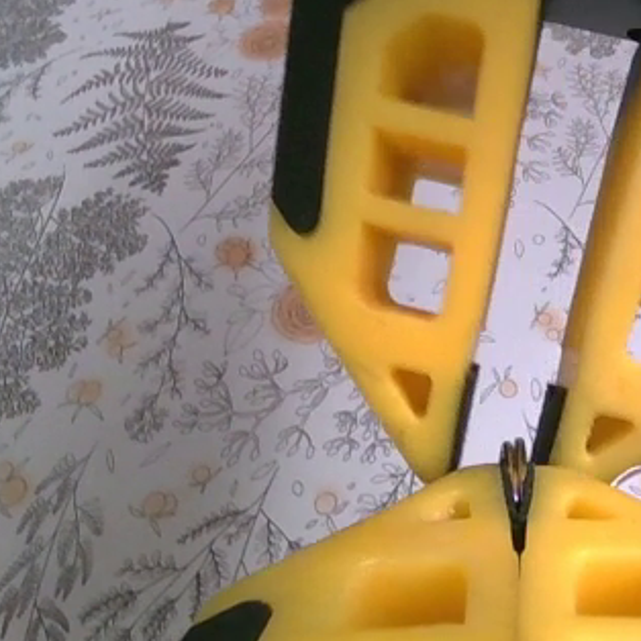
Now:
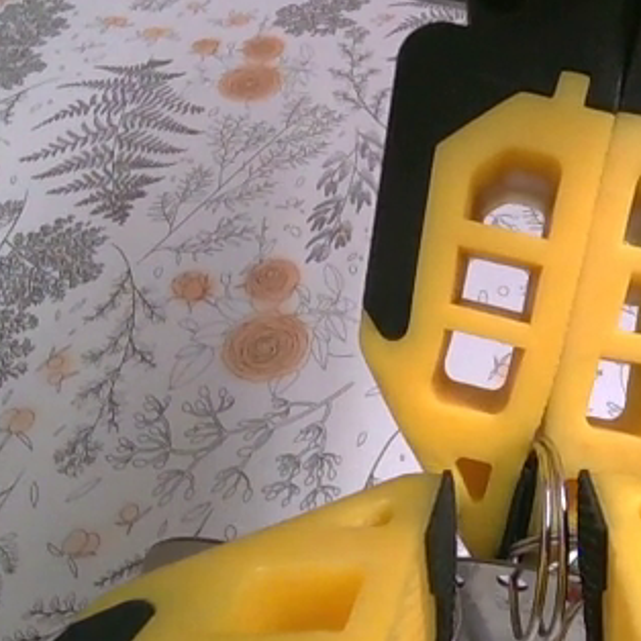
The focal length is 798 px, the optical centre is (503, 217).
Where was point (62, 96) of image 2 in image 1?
[86, 67]
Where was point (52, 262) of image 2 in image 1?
[97, 236]
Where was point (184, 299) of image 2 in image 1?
[229, 265]
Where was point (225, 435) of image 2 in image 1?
[283, 396]
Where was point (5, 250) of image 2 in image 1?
[51, 226]
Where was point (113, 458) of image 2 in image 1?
[179, 423]
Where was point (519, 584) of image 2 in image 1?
moved
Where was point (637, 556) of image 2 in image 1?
on the gripper
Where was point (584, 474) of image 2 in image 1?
moved
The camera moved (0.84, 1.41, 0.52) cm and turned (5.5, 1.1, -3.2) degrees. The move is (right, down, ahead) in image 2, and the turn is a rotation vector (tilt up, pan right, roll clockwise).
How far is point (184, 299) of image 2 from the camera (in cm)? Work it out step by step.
Match in image 1: (229, 265)
Lens distortion: small
With the camera's turn undone = (229, 265) rotated by (-5.5, -1.1, 3.2) degrees = (205, 327)
Disparity in y = 327 - 299 = 28 px
Pixels from centre = 327 - 217 = 110 px
Depth = (focal length * move down - pixels from centre * move ahead) / disparity = (798 * 1.41 - 110 * 0.52) / 28 = (1125.18 - 57.2) / 28 = 1067.98 / 28 = 38.1 cm
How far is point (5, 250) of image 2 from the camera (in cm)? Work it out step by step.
Match in image 1: (51, 226)
Lens distortion: small
With the camera's turn undone = (51, 226) rotated by (-5.5, -1.1, 3.2) degrees = (27, 277)
Disparity in y = 277 - 250 = 27 px
Pixels from centre = 277 - 217 = 60 px
Depth = (focal length * move down - pixels from centre * move ahead) / disparity = (798 * 1.41 - 60 * 0.52) / 27 = (1125.18 - 31.2) / 27 = 1093.98 / 27 = 40.5 cm
